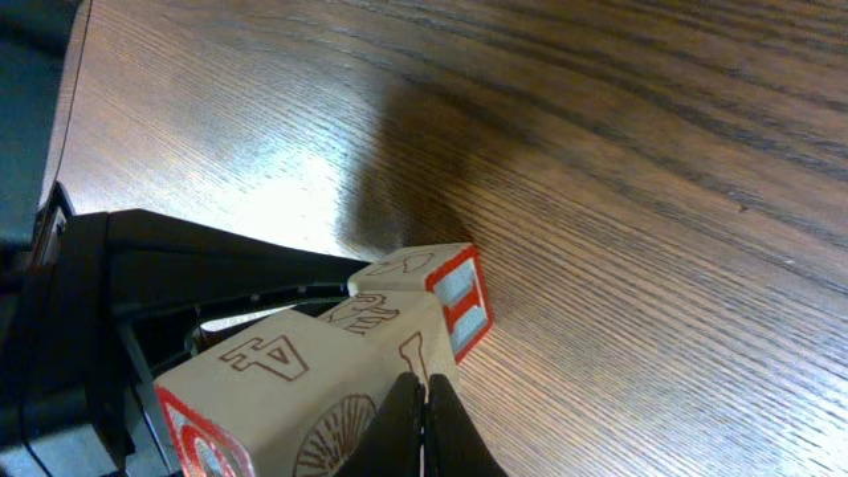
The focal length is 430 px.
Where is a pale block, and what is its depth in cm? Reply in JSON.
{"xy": [437, 269], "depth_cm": 12.2}
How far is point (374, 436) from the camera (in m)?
0.065
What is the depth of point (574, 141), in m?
0.111
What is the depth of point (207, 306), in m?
0.106
